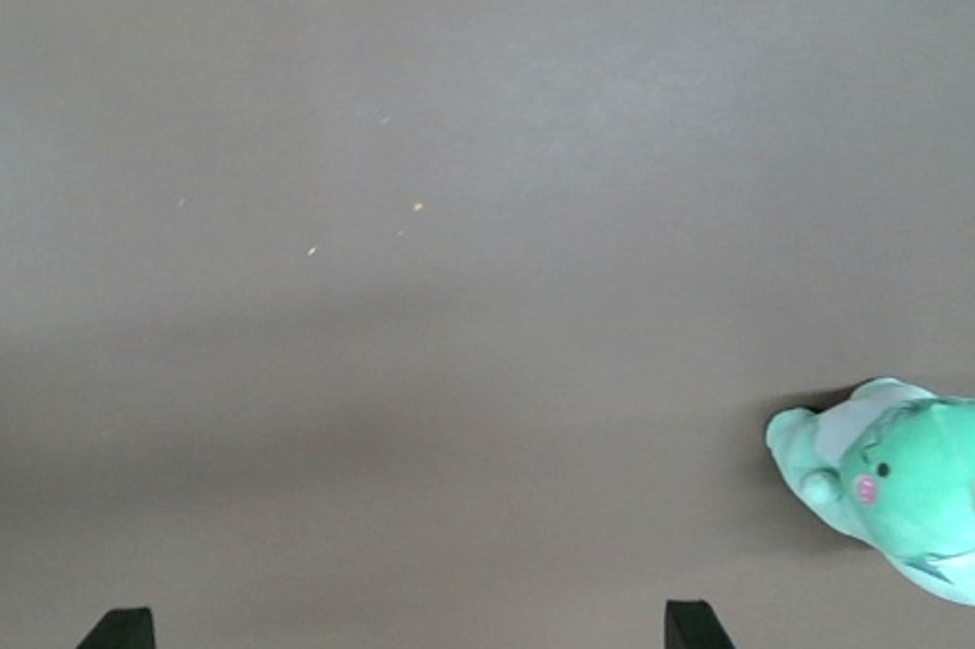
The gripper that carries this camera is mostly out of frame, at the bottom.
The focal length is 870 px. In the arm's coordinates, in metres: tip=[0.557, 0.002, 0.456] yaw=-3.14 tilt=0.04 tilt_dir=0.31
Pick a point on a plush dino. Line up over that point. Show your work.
Plush dino: at (922, 493)
Going straight down, the gripper lands at: (470, 308)
Offset right in the image ≈ 0.243 m
Offset up in the image ≈ -0.079 m
Image right, in the arm's axes = (cos(yaw), sin(yaw)) = (cos(-3.14), sin(-3.14)) = (-1.000, -0.002)
Image up, in the arm's axes = (-sin(yaw), cos(yaw)) = (0.002, -1.000)
Move = offset right × image right + offset up × image up = 0.243 × (-1.000, -0.002) + (-0.079) × (0.002, -1.000) = (-0.243, 0.079) m
New position = tip + move = (0.557, 0.002) + (-0.243, 0.079) = (0.314, 0.081) m
Distance to move = √((-0.243)² + 0.079²) = 0.256 m
Lined up before moving (within 0.02 m)? 0.256 ≥ 0.02, so no
